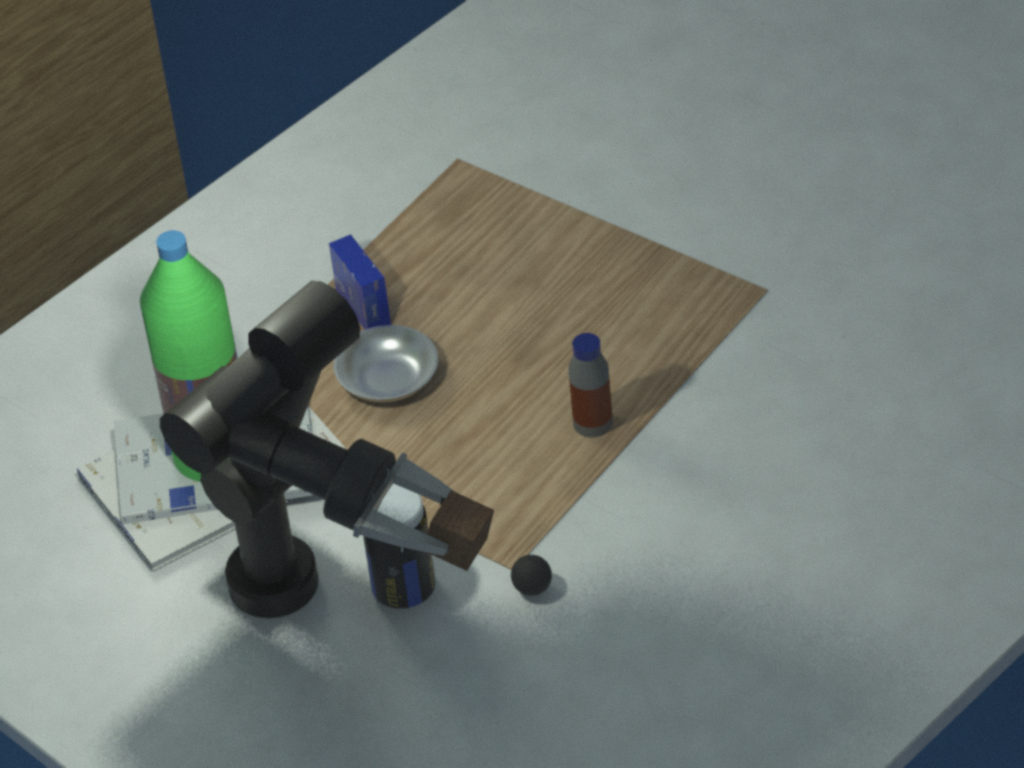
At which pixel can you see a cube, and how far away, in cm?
(461, 528), 310.2 cm

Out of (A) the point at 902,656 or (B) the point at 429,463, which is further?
(B) the point at 429,463

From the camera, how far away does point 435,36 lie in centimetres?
408.3

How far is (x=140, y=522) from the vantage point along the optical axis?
3.53 meters

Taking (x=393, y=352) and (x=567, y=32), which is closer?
(x=393, y=352)

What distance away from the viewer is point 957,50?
3.99m

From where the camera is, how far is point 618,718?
3311mm

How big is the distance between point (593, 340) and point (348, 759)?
1.738 ft

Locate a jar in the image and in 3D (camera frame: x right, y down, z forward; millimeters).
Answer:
[397,565], at (-116, 184, 3378)

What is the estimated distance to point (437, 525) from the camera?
3101 millimetres

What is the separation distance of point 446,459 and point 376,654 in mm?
275

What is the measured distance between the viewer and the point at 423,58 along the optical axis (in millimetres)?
4055

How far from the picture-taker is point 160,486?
354.6 centimetres

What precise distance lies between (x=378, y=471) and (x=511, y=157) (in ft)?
2.90

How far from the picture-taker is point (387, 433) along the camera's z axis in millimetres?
3609

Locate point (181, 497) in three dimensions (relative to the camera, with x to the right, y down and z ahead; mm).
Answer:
(-350, 120, 3532)

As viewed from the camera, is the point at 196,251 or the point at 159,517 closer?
the point at 159,517

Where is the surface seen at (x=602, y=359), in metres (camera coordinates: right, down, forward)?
(0.096, -0.026, 3.522)

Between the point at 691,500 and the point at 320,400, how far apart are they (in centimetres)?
43.6
